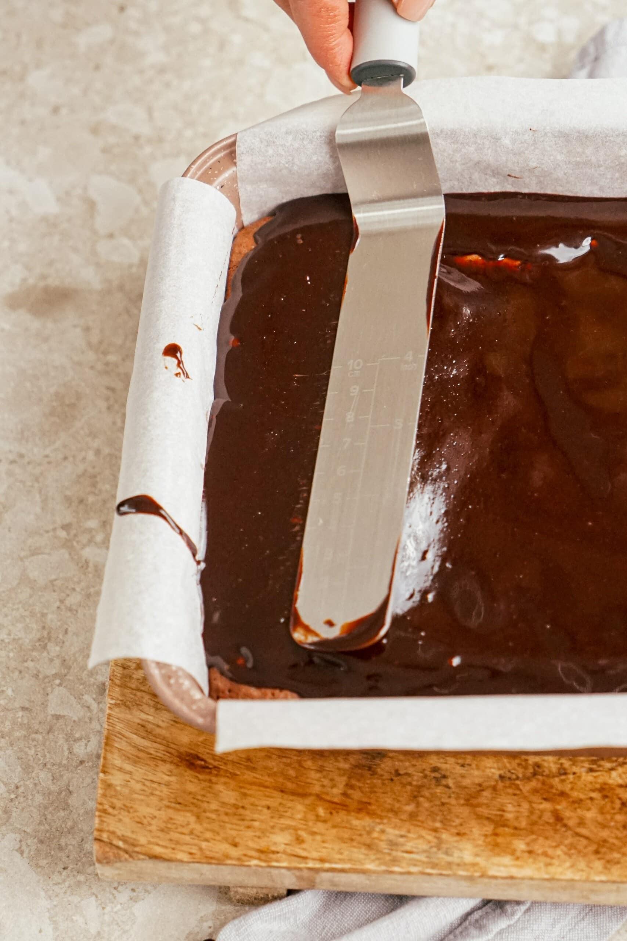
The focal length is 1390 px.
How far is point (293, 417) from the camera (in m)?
0.547
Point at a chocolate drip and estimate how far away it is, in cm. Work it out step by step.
Position in the image: (154, 511)
Opposite edges: (122, 500), (197, 551)
Span in pixels = √((197 - 122)² + (551 - 500)²) = 91 px
True span ≈ 3.4 cm
Distance from the camera = focal length · true span / span in pixels = 1390 · 3.4 / 91 = 51.9 cm
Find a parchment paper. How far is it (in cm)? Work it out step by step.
Position in the image: (168, 439)
Opposite edges: (146, 657), (195, 182)
Span in pixels = √((195 - 146)² + (657 - 182)²) = 478 px
True span ≈ 18.2 cm
Distance from the camera = focal length · true span / span in pixels = 1390 · 18.2 / 478 = 52.9 cm
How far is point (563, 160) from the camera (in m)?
0.584
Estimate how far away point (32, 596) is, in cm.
62.2
